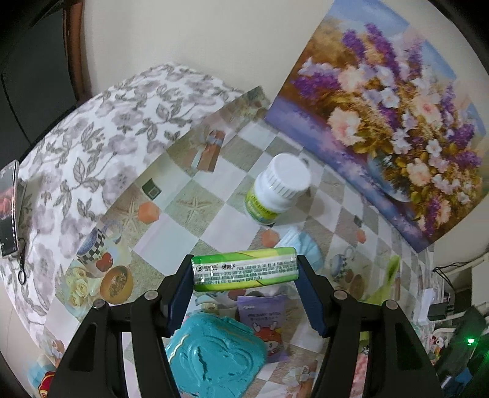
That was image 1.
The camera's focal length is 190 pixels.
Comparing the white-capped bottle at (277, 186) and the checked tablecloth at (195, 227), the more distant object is the checked tablecloth.
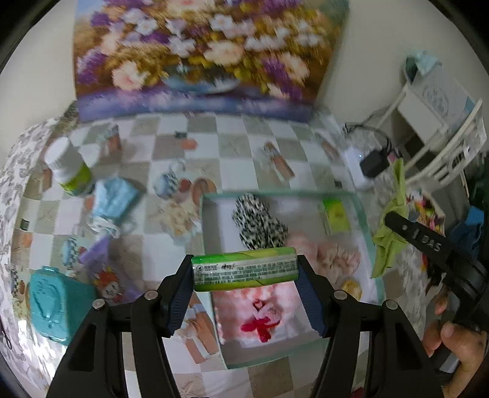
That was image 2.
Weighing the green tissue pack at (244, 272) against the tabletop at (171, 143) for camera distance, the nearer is the green tissue pack.
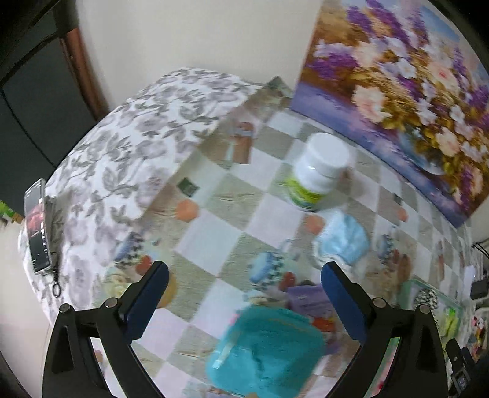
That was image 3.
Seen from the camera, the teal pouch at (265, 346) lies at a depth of 4.4 in.
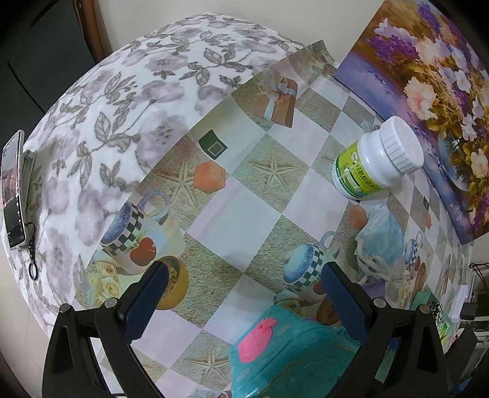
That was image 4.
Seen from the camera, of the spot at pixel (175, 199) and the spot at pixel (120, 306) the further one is the spot at pixel (175, 199).
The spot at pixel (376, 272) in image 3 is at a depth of 8.8 in.
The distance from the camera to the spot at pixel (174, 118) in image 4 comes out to 7.5 in.
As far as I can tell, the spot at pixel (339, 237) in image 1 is 12.2 in from the camera.
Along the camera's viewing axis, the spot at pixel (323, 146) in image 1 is 14.3 in out.
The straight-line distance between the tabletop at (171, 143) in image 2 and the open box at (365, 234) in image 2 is 16.3 in.
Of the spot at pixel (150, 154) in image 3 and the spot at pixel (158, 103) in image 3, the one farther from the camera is the spot at pixel (158, 103) in image 3.
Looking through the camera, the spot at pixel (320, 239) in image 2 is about 11.8 in away.
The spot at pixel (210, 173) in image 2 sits 12.3 in from the camera.
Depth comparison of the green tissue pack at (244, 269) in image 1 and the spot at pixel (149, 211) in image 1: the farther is the spot at pixel (149, 211) in image 1.
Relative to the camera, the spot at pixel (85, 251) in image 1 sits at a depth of 6.8 in.
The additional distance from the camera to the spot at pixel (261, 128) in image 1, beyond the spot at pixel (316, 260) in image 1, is 4.5 in.
